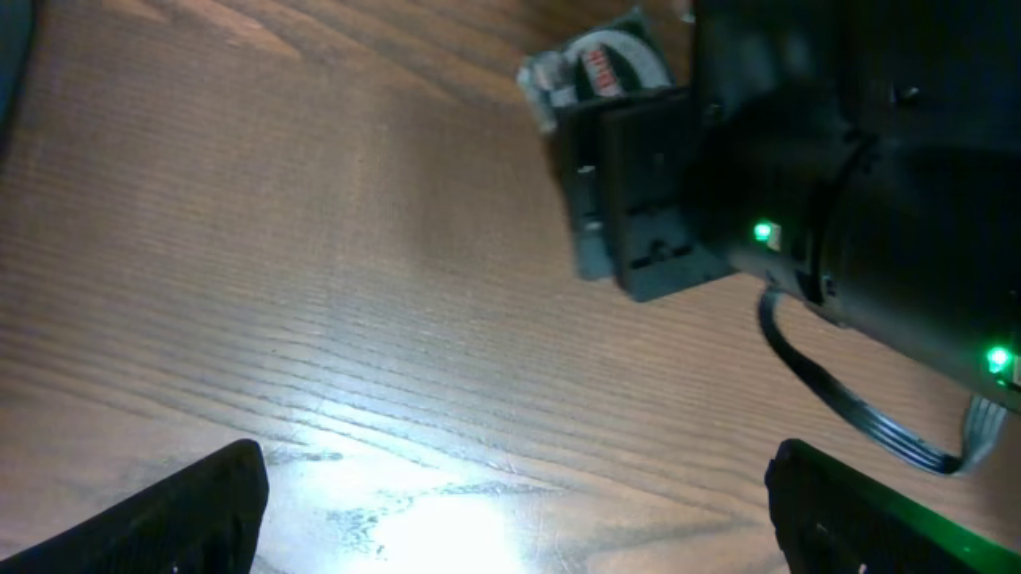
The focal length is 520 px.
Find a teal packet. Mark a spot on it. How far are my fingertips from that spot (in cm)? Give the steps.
Where the fingertips would meet: pixel (510, 472), depth ≈ 9.5 cm
Teal packet: pixel (608, 64), depth ≈ 23.8 cm
Forward = object depth - fingertip depth = 23.8 - 9.5 = 14.3 cm
Right of the fingertips ≈ 4.4 cm
Down from the fingertips ≈ -13.7 cm
Distance = √(forward² + right² + down²) = √(14.3² + 4.4² + (-13.7)²) = 20.3 cm
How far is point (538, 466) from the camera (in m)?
0.271
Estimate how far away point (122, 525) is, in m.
0.065
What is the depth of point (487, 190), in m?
0.261
